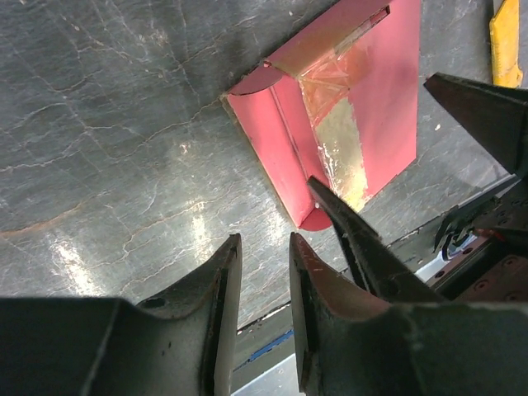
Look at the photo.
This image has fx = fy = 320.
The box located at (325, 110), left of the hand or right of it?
right
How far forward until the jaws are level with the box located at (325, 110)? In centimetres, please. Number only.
5.2
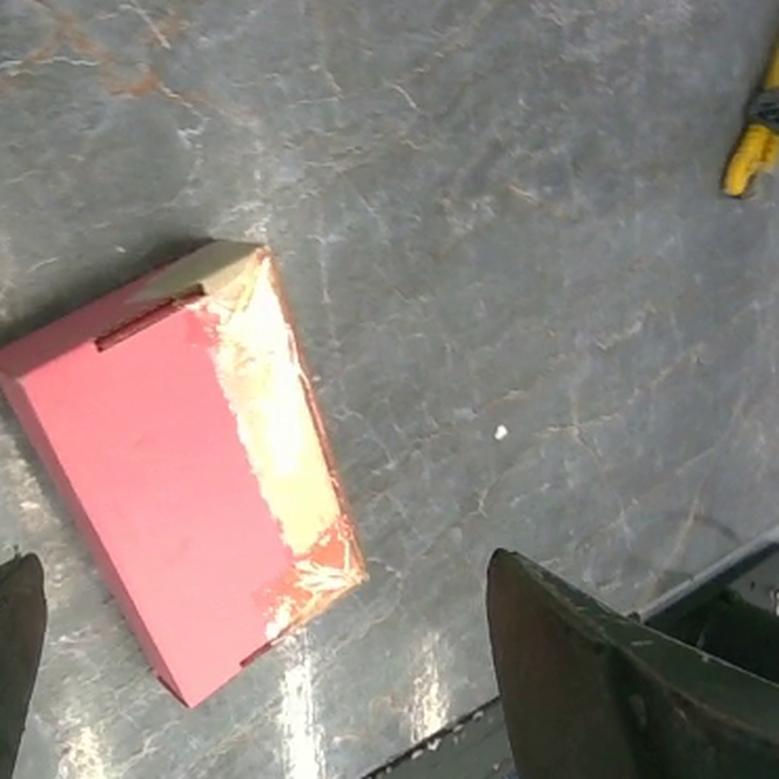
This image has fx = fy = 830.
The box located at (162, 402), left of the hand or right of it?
left
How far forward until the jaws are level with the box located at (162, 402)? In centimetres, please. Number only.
8.1
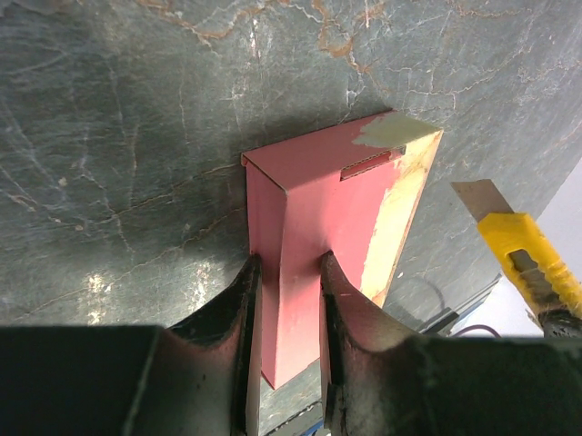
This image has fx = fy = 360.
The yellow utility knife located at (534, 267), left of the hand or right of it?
right
